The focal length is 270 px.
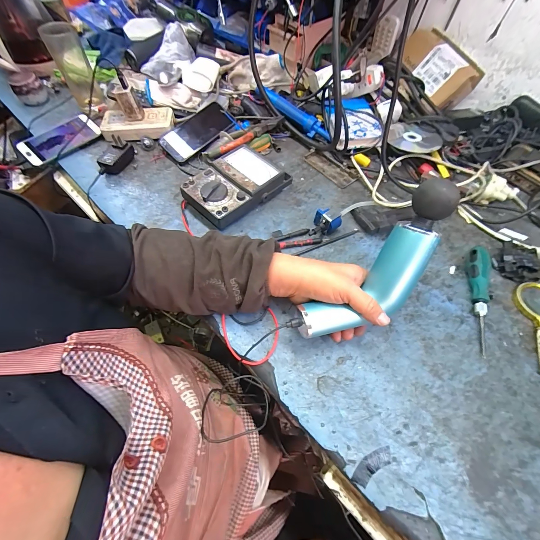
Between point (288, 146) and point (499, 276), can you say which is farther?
point (288, 146)

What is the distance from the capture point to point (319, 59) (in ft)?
2.437

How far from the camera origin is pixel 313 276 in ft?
1.130

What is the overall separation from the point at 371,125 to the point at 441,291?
14.75 inches

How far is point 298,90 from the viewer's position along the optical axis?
0.671 m

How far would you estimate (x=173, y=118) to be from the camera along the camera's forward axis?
60.2 centimetres

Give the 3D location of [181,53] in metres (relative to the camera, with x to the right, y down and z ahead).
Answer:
(-0.219, -0.536, 0.675)

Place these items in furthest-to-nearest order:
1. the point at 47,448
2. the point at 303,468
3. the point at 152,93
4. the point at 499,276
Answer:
the point at 303,468
the point at 152,93
the point at 499,276
the point at 47,448

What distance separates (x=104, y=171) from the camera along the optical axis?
536 millimetres

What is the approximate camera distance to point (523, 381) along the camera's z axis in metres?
0.376

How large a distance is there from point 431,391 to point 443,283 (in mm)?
181

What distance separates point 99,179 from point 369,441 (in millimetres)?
632

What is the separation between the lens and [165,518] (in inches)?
8.85

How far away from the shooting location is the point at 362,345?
0.393 meters

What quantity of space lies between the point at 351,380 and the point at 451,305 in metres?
0.209

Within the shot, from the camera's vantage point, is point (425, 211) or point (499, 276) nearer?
point (425, 211)

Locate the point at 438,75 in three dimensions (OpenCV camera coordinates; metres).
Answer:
(0.378, -0.434, 0.609)

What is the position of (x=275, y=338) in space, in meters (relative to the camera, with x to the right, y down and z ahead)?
(0.008, 0.099, 0.391)

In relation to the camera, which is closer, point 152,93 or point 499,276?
point 499,276

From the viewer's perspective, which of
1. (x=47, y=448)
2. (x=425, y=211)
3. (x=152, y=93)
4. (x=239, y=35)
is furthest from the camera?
(x=239, y=35)

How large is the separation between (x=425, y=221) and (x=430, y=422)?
25.4cm

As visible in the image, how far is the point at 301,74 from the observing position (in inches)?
26.06

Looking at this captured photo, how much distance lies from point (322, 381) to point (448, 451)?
6.54 inches
